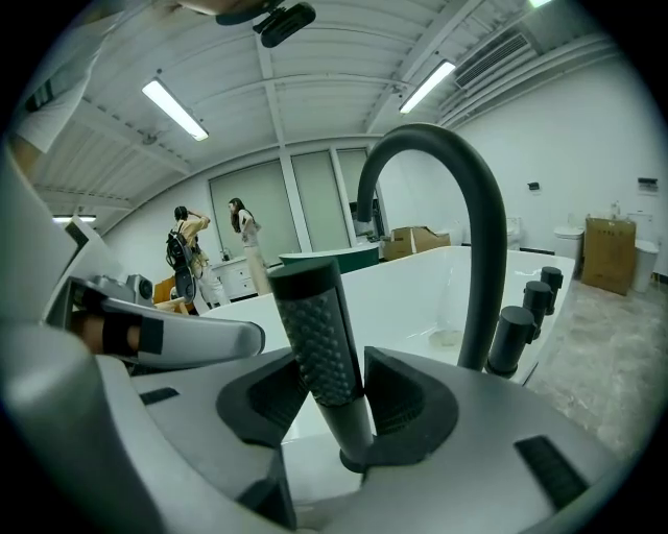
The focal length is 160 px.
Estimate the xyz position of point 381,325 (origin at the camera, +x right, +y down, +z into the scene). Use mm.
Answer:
(237, 311, 809)

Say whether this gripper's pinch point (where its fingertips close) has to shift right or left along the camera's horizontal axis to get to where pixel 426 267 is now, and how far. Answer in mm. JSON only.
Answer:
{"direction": "right", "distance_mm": 525}

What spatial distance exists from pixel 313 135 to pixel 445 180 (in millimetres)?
2933

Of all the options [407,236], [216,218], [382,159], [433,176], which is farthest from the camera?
[433,176]

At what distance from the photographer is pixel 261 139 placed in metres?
2.219

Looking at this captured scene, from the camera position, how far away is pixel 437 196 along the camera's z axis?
3.193m

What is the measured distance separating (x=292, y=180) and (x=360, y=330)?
294.1 centimetres

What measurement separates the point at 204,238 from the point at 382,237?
141.40 inches

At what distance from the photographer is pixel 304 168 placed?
2.790 m

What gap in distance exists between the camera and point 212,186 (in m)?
2.486

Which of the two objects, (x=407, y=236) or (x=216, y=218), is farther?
(x=216, y=218)

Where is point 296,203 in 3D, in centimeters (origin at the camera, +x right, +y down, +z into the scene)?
(-77.1, -122.9, 281.1)

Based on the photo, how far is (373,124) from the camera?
7.431 feet

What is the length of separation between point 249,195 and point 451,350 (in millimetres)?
3582

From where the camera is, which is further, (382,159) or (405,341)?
(405,341)

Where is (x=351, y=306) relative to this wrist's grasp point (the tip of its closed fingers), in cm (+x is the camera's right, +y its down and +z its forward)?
(7.6, 13.8, 67.8)

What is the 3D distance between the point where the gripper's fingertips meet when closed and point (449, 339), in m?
0.823

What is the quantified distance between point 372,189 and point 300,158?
11.119ft

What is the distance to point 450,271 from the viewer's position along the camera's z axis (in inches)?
32.90

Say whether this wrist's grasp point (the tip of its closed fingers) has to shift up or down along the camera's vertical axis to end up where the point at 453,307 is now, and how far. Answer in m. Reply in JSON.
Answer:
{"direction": "down", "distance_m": 0.169}

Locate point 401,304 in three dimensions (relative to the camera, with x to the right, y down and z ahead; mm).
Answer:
(351, 196, 822)

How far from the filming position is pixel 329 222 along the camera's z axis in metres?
3.069

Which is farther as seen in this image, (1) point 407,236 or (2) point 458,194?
(2) point 458,194

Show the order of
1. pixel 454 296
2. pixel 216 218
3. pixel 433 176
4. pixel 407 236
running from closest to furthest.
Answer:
pixel 454 296, pixel 407 236, pixel 216 218, pixel 433 176

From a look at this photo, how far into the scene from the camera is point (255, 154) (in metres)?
2.467

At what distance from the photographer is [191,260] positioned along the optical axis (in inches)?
63.36

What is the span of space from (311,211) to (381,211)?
1470 millimetres
